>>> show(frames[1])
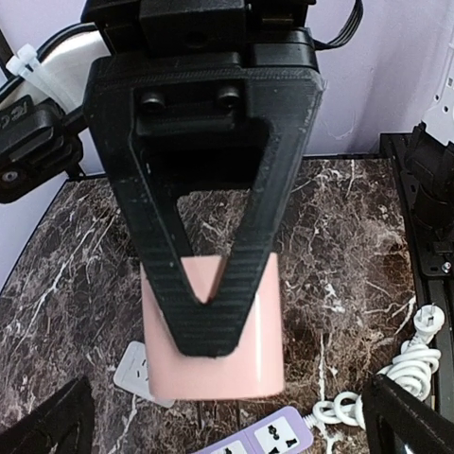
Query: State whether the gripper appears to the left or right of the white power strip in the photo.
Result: right
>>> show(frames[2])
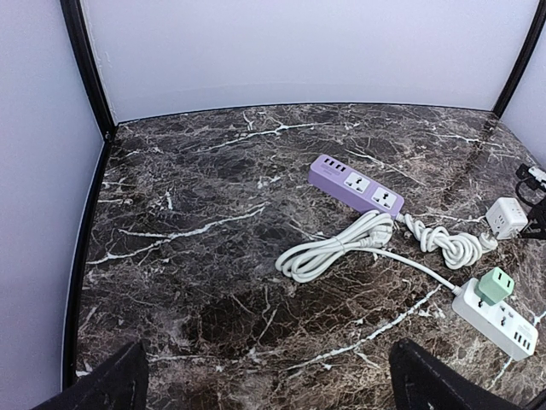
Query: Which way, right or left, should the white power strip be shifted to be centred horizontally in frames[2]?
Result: left
